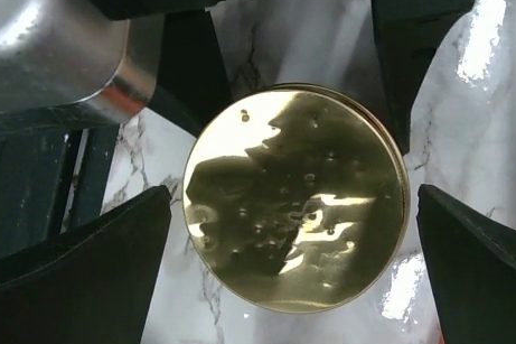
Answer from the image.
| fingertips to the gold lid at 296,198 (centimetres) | 0.7 |
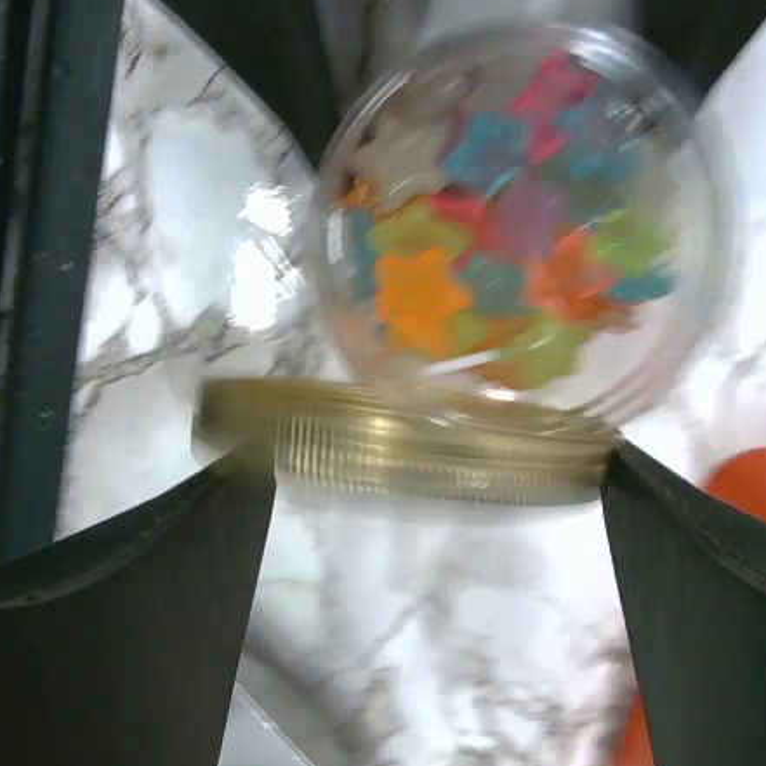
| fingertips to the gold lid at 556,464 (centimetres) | 2.8 |
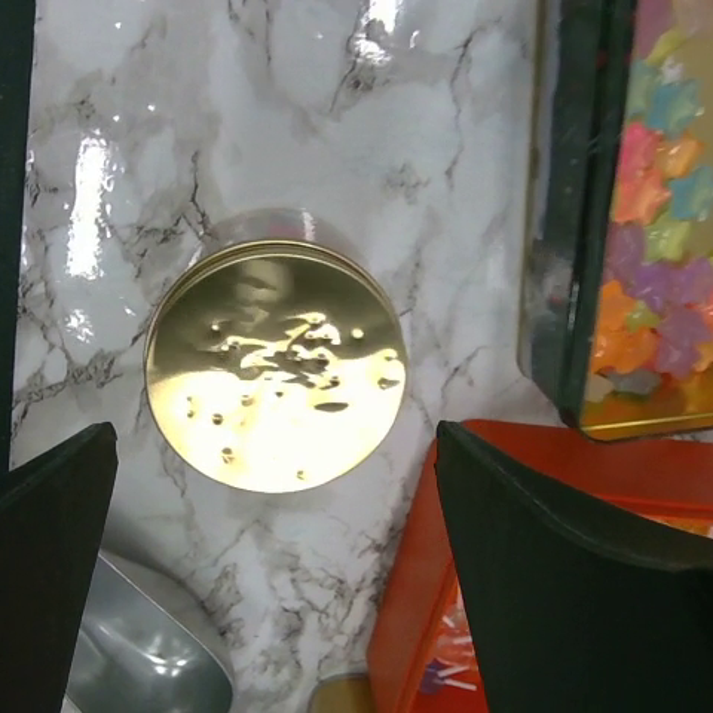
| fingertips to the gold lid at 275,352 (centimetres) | 3.8 |
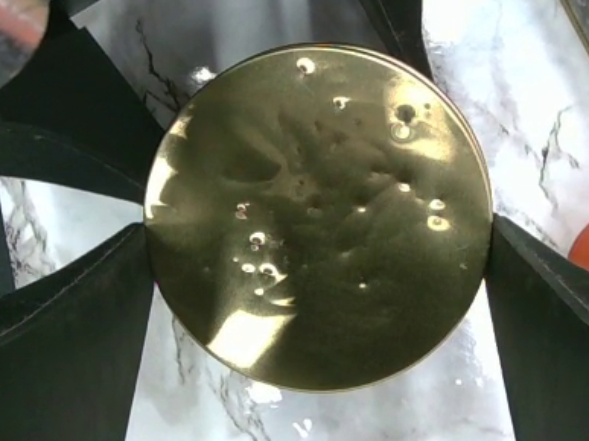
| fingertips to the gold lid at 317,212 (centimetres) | 1.3 |
